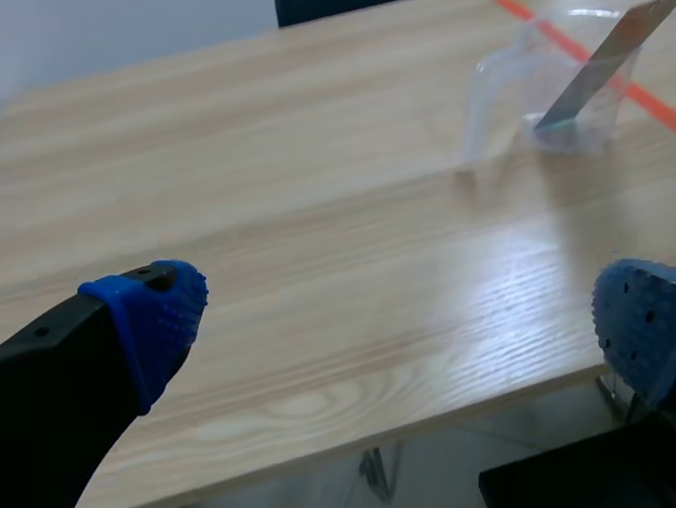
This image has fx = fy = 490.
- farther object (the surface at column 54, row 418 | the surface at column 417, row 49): The surface at column 417, row 49.
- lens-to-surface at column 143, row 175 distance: 472 millimeters.
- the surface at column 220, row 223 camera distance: 404 millimeters.
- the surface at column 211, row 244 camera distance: 387 millimeters.
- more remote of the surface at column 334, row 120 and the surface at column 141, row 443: The surface at column 334, row 120.
